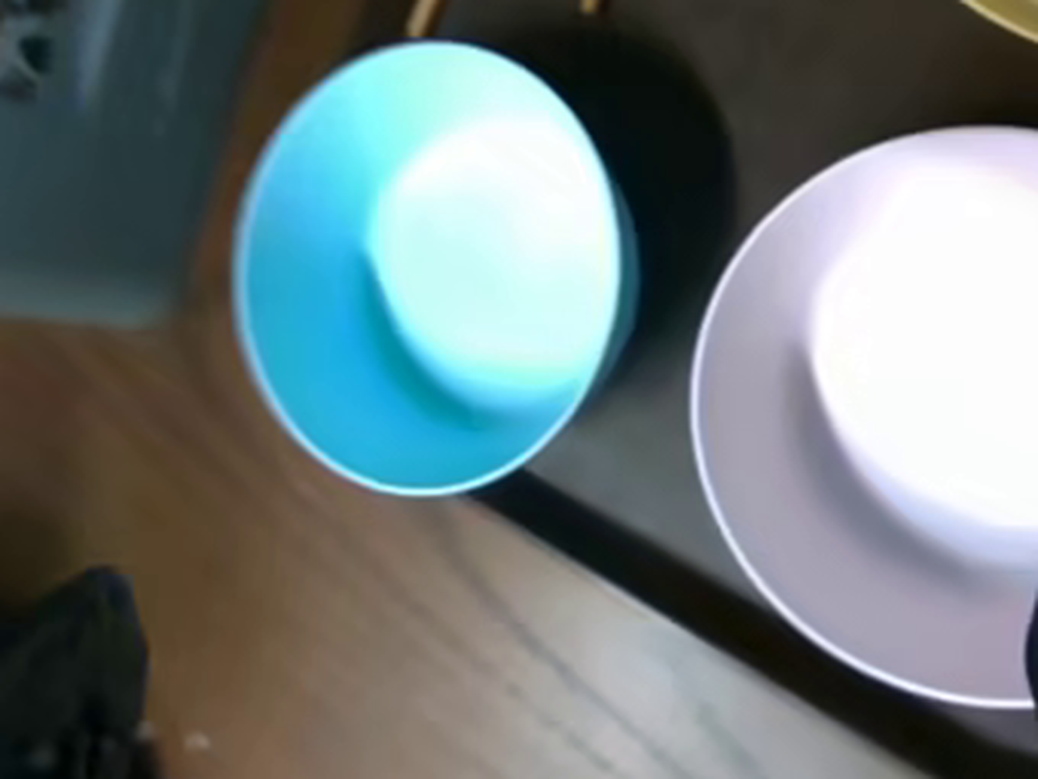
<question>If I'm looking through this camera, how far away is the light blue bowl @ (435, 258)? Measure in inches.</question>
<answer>Its depth is about 12.1 inches.</answer>
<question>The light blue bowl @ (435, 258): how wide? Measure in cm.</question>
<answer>Roughly 11.7 centimeters.</answer>
